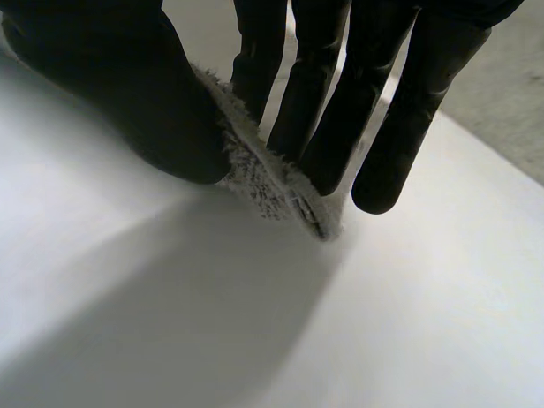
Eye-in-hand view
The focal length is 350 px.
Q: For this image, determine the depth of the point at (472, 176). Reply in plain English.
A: 48.8 cm from the camera.
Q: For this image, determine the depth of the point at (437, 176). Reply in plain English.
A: 45.7 cm from the camera.
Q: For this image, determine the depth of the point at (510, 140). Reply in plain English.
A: 54.0 cm from the camera.
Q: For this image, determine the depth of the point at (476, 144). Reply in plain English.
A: 54.9 cm from the camera.
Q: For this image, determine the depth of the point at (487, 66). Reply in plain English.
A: 51.8 cm from the camera.
